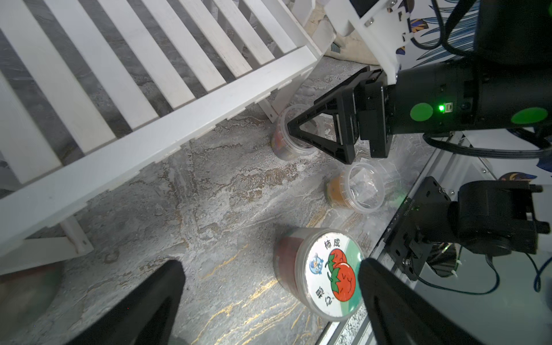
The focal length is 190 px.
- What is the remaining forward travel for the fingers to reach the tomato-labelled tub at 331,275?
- 69 millimetres
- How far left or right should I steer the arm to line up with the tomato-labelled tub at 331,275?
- right by 63 millimetres
